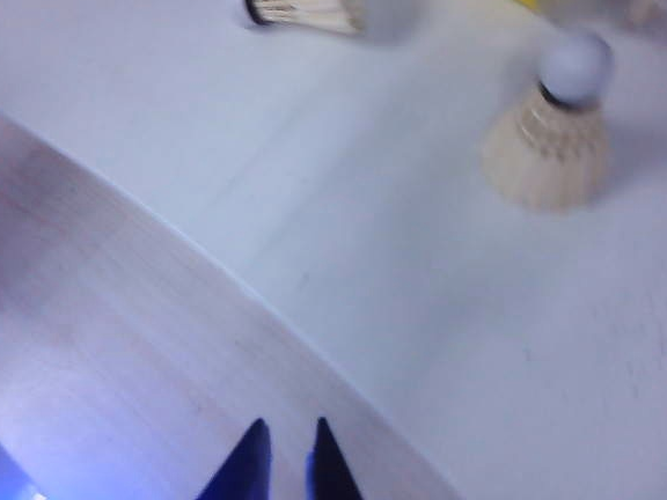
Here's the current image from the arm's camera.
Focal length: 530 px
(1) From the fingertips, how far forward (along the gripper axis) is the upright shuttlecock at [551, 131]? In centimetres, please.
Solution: The upright shuttlecock at [551, 131]: 15.8 cm.
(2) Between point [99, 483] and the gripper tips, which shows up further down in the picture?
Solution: Point [99, 483] is further down in the picture.
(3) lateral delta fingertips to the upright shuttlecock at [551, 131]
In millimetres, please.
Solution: Probably 97 mm right.
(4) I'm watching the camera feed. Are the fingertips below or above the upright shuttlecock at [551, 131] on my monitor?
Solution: The fingertips appear below the upright shuttlecock at [551, 131] in the image.
